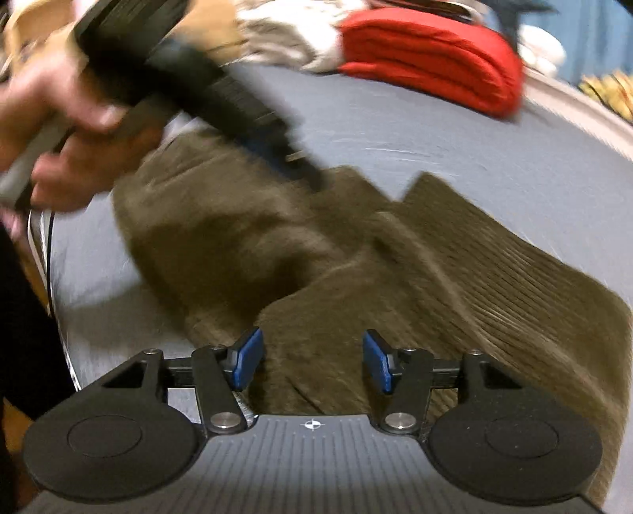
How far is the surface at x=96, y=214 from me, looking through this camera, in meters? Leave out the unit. 0.388
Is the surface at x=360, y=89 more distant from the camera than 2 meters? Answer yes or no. No
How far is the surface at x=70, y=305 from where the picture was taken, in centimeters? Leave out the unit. 26.7
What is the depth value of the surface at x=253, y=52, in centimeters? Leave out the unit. 110.3
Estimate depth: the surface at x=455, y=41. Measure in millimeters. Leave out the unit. 587
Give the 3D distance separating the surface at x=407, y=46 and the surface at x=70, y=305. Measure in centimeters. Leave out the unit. 103.7
